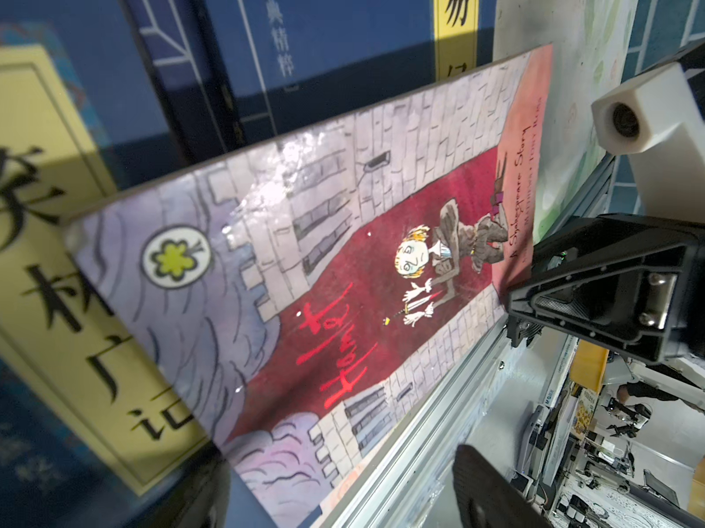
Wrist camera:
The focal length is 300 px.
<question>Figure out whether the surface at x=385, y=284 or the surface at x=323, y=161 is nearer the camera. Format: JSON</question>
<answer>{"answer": "surface at x=323, y=161"}</answer>
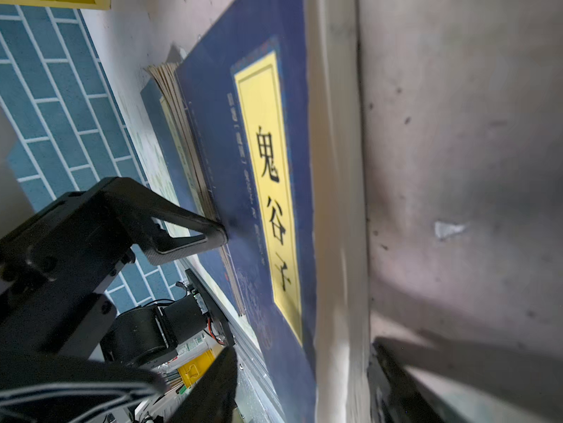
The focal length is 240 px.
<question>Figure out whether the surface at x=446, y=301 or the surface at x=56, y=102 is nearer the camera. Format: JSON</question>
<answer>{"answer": "surface at x=446, y=301"}</answer>
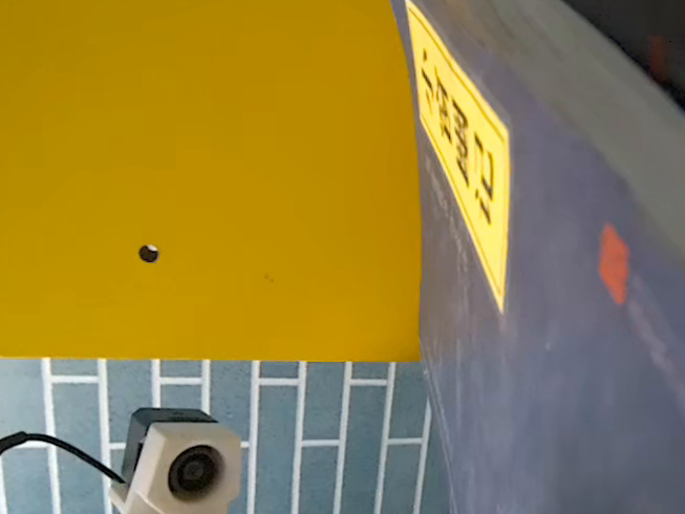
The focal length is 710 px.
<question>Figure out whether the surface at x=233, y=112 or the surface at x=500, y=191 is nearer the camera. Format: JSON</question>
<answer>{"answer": "surface at x=500, y=191"}</answer>
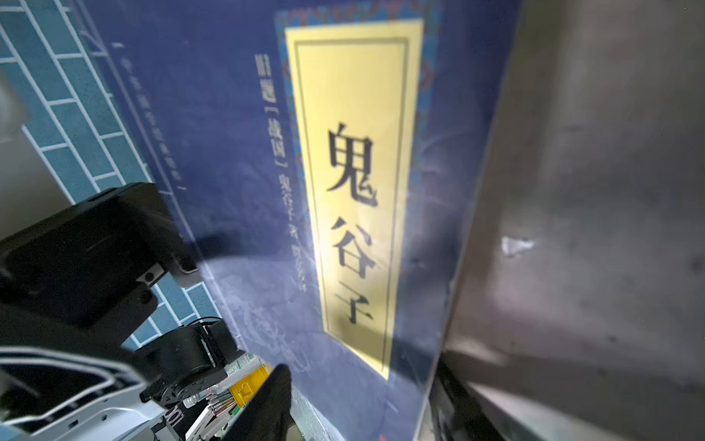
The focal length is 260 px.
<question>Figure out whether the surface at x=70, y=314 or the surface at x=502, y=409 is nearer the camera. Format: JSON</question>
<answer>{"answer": "surface at x=502, y=409"}</answer>
